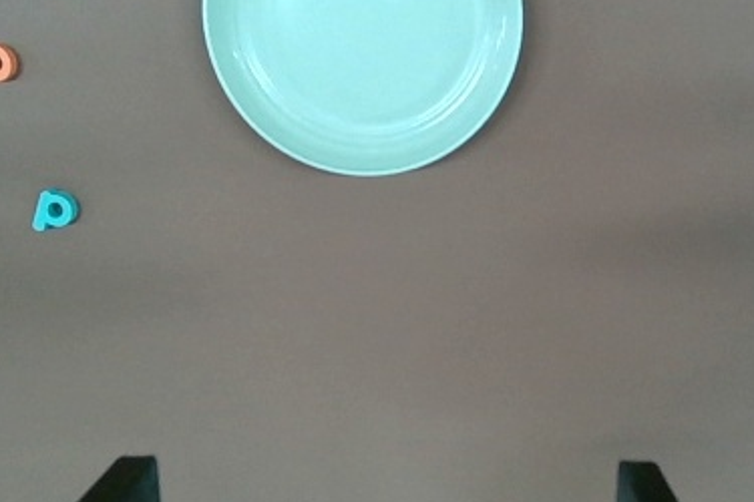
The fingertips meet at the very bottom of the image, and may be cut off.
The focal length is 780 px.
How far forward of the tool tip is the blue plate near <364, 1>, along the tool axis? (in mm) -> 354 mm
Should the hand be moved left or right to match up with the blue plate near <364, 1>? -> left
